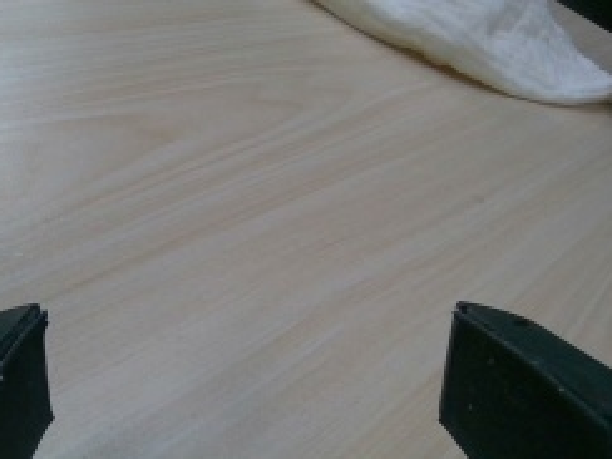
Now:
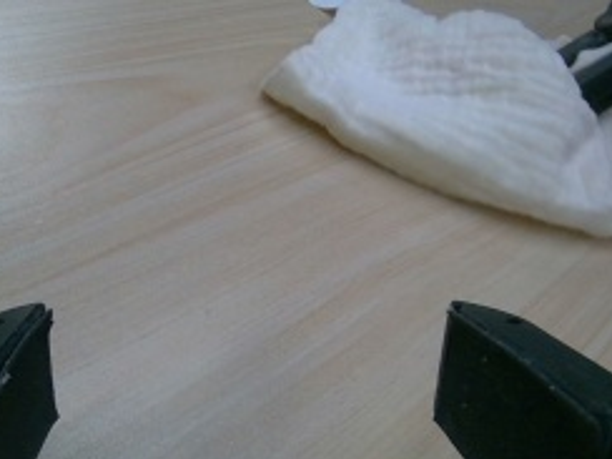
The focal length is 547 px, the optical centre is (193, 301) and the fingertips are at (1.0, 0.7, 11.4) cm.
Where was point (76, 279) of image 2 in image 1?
[54, 309]
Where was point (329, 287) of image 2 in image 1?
[298, 312]
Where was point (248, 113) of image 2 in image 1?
[221, 148]
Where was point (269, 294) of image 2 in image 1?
[239, 320]
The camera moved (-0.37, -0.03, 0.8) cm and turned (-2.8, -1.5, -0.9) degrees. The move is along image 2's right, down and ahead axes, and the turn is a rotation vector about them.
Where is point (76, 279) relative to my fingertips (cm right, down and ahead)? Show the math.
Match in image 1: (54, 309)
Lens distortion: small
With the camera's turn undone = (54, 309) rotated by (2.8, 1.5, 0.9) degrees = (69, 280)
Parallax in x = 69 - 76 = -7 px, too small to triangulate
Estimated depth ≈ 15.2 cm
Right of the camera = (x - centre x) × depth / focal length = (76 - 193) × 15.2 / 547 = -3.3 cm
Down from the camera = (y - centre y) × depth / focal length = (279 - 301) × 15.2 / 547 = -0.6 cm
From the fingertips = (right, down, depth) - fingertips = (-3.3, -0.6, 15.2) - (1.0, 0.7, 11.4) = (-4.3, -1.3, 3.8) cm
Between the fingers? no
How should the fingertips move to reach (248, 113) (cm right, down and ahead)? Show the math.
Match in image 1: (221, 148)
Lens distortion: small
With the camera's turn undone = (221, 148) rotated by (2.8, 1.5, 0.9) degrees = (239, 119)
Parallax in x = 239 - 248 = -9 px, too small to triangulate
Estimated depth ≈ 21.3 cm
Right of the camera = (x - centre x) × depth / focal length = (248 - 193) × 21.3 / 547 = 2.1 cm
Down from the camera = (y - centre y) × depth / focal length = (113 - 301) × 21.3 / 547 = -7.3 cm
From the fingertips = (right, down, depth) - fingertips = (2.1, -7.3, 21.3) - (1.0, 0.7, 11.4) = (1.1, -8.0, 9.9) cm
Between the fingers? no
